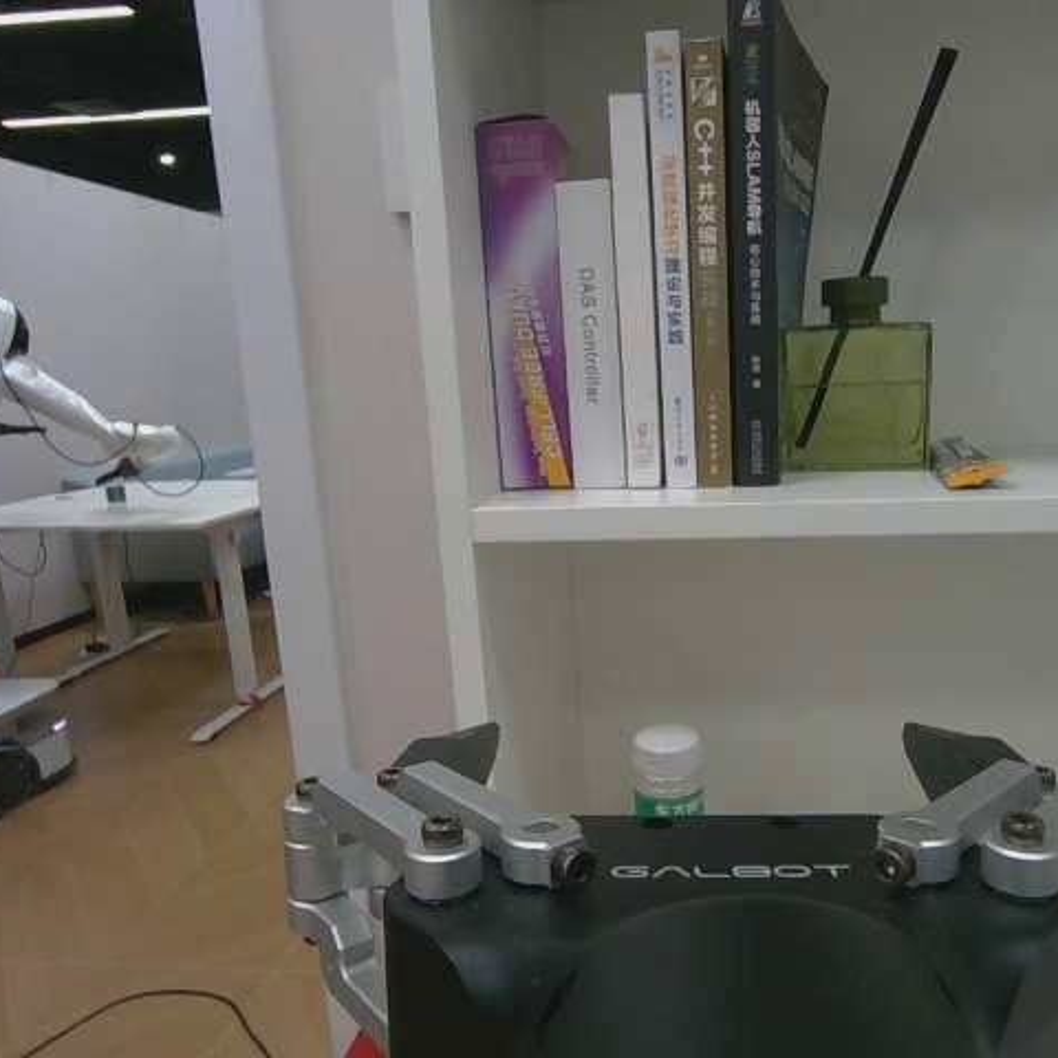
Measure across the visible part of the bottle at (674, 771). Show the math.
True size: about 3.7 cm
Edge pixels: (635, 771), (699, 771)
Apparent size = 699 - 635 = 64 px
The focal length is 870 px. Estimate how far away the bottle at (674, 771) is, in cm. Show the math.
Distance from the camera = focal length * true size / apparent size = 870 * 3.7 / 64 = 50.3 cm
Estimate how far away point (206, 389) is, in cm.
471.1
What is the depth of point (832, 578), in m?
0.683
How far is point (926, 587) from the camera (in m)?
0.677
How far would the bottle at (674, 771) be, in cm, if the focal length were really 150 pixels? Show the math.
Distance from the camera = focal length * true size / apparent size = 150 * 3.7 / 64 = 8.7 cm
